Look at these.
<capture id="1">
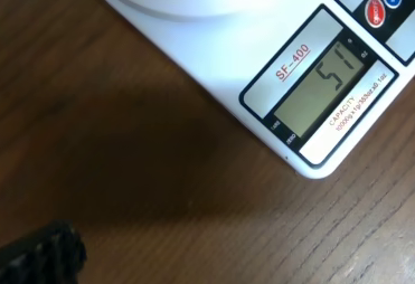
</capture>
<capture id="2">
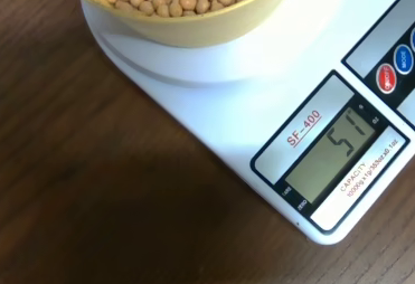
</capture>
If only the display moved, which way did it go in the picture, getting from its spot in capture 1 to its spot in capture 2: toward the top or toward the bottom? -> toward the bottom
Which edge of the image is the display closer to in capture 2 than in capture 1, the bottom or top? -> bottom
